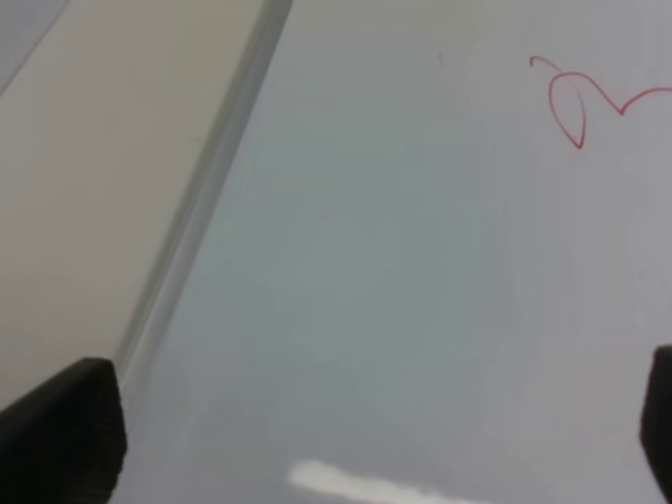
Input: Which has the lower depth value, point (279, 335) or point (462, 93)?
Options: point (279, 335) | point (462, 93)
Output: point (279, 335)
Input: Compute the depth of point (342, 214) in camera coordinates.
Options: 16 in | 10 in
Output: 16 in
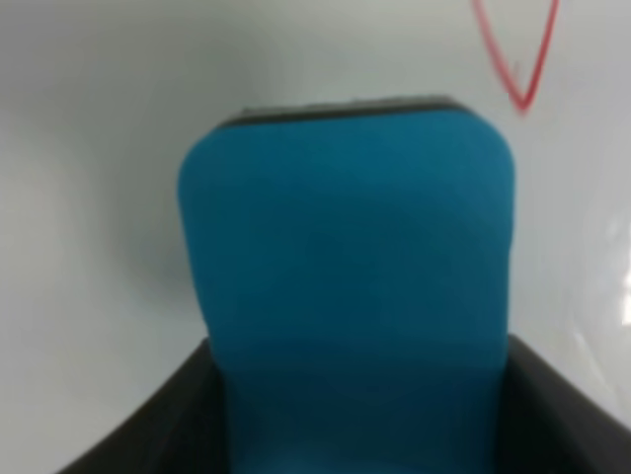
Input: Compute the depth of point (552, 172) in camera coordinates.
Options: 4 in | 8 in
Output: 8 in
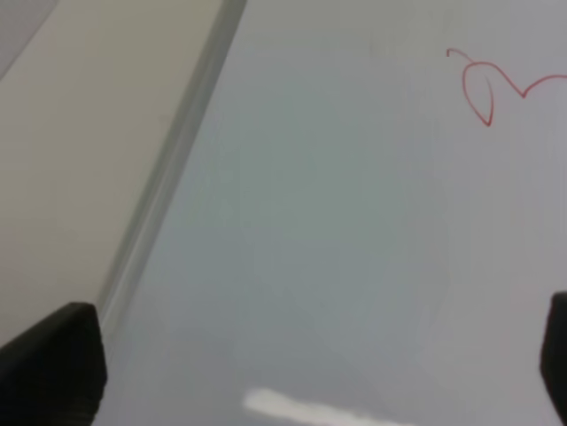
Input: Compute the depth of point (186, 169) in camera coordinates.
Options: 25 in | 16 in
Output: 16 in
